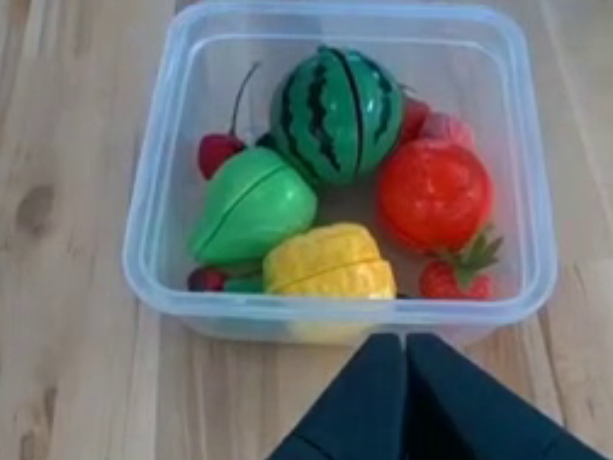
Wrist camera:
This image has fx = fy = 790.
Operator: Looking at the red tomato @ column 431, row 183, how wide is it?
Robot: My estimate is 5.2 cm.
